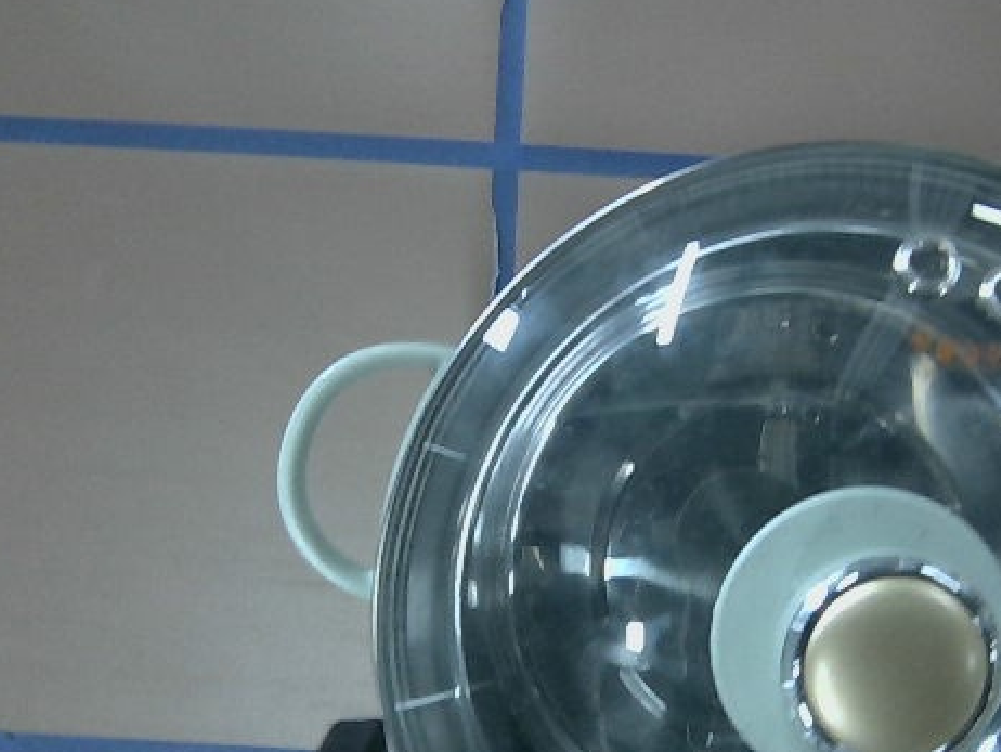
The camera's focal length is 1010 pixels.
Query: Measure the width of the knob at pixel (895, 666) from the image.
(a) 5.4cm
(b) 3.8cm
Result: b
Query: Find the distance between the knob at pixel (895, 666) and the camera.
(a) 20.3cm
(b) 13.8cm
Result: a
